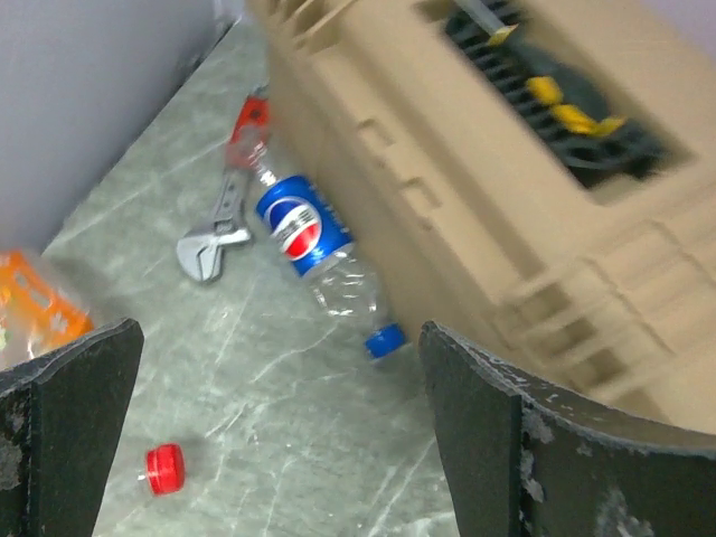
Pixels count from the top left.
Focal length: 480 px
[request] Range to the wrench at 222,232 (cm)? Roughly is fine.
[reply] 45 cm
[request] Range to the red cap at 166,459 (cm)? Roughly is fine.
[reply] 33 cm
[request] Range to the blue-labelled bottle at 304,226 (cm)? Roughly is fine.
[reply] 41 cm
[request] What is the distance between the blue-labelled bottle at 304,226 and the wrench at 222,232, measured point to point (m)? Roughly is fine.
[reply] 0.09 m
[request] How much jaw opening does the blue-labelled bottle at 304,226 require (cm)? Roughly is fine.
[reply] 5 cm
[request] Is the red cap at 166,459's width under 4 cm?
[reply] yes
